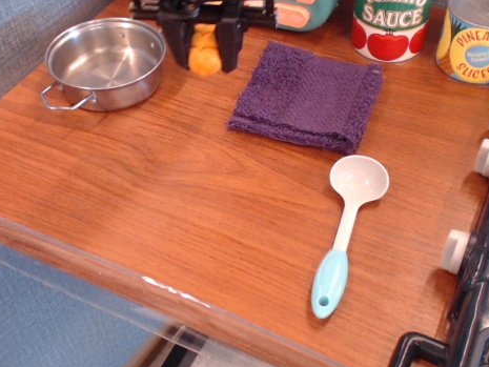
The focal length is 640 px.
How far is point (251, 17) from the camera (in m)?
0.420
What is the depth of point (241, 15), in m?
0.418
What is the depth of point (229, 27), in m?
0.418
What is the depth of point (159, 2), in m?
0.424
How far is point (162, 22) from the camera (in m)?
0.425
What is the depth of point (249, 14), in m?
0.421
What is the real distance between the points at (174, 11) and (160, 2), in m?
0.010
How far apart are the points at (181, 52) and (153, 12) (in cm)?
3.3
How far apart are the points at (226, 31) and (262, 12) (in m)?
0.027
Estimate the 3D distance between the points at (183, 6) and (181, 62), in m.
0.042
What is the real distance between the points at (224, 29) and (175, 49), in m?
0.044
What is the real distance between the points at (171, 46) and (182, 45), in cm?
0.8
